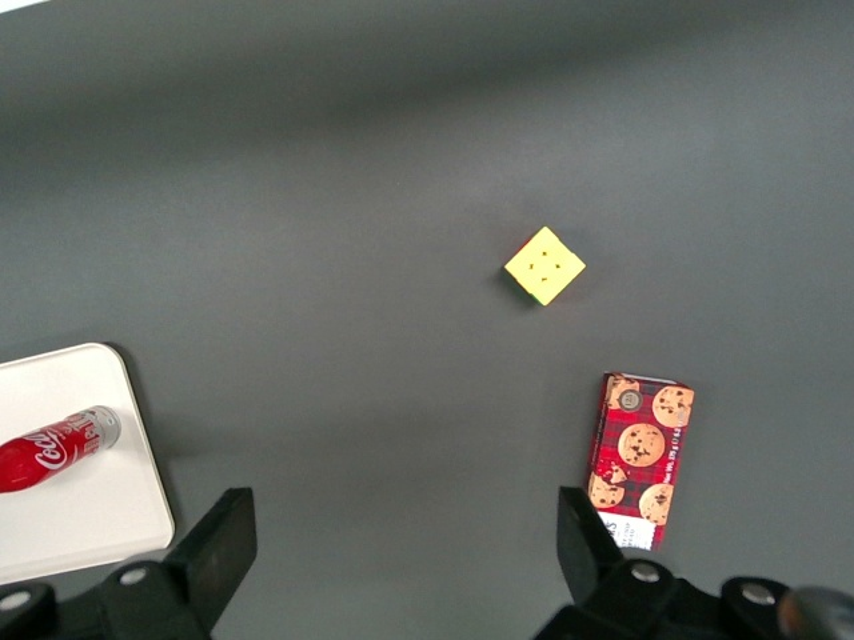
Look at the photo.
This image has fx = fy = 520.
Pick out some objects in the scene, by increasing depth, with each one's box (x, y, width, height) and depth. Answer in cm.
1. red coca-cola bottle: [0, 405, 120, 88], 48.8 cm
2. yellow sponge: [504, 227, 82, 78], 50.7 cm
3. red cookie box: [588, 372, 106, 177], 53.9 cm
4. white tray: [0, 344, 173, 240], 62.5 cm

